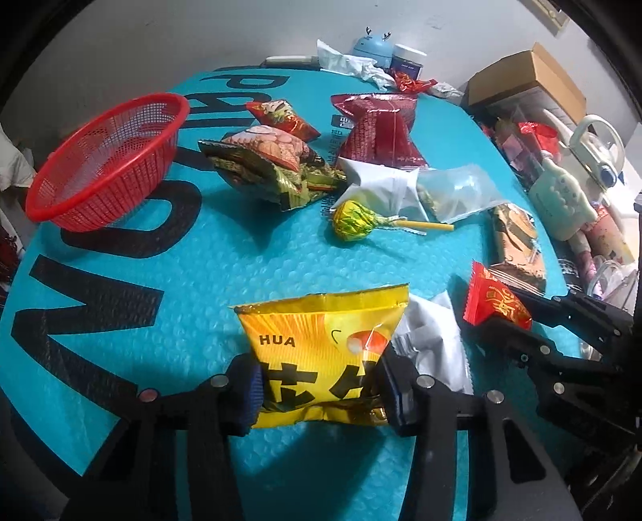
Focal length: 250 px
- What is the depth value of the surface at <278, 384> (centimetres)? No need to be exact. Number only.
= 9
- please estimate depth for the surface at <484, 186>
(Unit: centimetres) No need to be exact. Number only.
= 17
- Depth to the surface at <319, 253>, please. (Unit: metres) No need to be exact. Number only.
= 0.16
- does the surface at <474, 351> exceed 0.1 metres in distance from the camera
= yep
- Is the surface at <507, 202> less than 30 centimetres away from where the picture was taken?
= yep
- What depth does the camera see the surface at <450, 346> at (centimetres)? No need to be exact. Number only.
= 10
